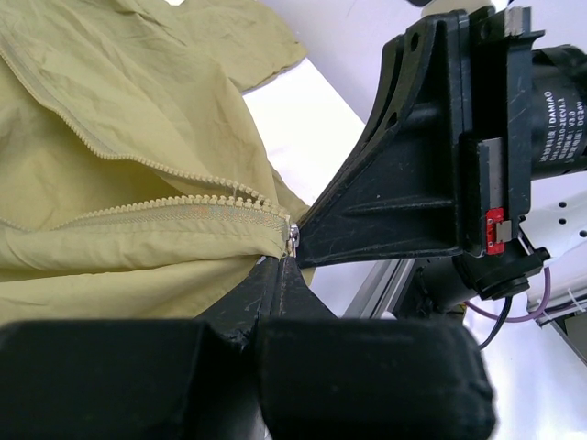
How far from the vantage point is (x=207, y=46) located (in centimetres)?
46.5

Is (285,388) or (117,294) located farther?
(117,294)

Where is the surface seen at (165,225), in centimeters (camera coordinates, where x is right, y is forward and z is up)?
(-5.0, 14.0, -0.1)

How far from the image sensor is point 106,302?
0.143 m

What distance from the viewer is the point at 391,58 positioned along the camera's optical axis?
0.567 ft

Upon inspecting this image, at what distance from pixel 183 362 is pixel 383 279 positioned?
44.9cm

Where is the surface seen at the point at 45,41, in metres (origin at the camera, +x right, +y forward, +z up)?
(-0.205, 0.295, 0.150)

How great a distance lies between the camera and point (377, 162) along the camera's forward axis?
162 mm

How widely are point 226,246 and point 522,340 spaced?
664 millimetres

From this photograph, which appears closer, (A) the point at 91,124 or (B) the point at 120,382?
(B) the point at 120,382

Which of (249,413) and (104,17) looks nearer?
(249,413)

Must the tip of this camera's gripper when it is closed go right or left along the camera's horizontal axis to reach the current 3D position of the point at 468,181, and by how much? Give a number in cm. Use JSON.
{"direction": "right", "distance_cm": 8.0}

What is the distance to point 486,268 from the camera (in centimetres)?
40.5

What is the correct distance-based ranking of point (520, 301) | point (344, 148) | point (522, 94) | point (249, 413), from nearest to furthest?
point (249, 413) → point (522, 94) → point (344, 148) → point (520, 301)

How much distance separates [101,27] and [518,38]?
15.43 inches

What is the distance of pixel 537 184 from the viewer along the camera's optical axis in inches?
25.06

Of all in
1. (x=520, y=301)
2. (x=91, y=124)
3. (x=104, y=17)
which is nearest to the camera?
(x=91, y=124)

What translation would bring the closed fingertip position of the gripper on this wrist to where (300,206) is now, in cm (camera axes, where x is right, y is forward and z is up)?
(1.4, 25.9, 3.5)

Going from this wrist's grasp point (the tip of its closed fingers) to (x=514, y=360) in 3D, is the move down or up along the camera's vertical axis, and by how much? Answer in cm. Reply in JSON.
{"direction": "down", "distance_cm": 19.9}

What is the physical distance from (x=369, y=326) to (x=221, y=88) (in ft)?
1.324

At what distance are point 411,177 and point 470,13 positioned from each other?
2.70 inches

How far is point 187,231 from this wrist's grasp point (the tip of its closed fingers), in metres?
0.039

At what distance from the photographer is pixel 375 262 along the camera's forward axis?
0.468 metres

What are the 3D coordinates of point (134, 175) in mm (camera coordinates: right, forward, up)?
(-112, 253, 34)

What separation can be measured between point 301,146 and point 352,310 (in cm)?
23.9

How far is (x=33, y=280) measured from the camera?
15.1 centimetres

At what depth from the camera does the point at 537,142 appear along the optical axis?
0.151 meters
